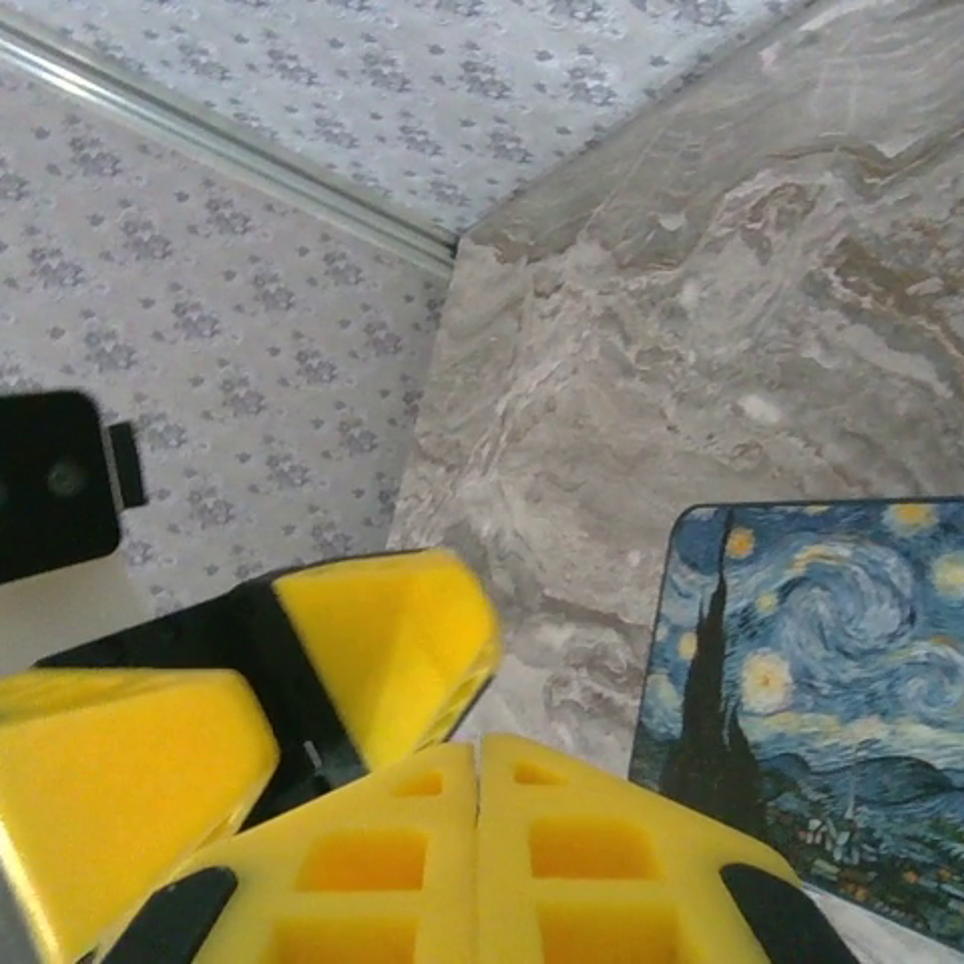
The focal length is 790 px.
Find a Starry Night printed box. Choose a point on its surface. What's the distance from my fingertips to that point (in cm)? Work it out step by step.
Where the fingertips would meet: at (477, 779), depth ≈ 9.3 cm
Starry Night printed box: at (878, 677), depth ≈ 24.9 cm
Ahead = object depth − fingertip depth = 24.9 − 9.3 = 15.6 cm
Right of the fingertips ≈ 13.0 cm
Down from the fingertips ≈ 2.7 cm
Total distance = √(ahead² + right² + down²) = √(15.6² + 13.0² + 2.7²) = 20.5 cm
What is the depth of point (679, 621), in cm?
32.7
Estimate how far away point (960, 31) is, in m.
0.381
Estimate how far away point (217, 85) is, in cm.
72.5
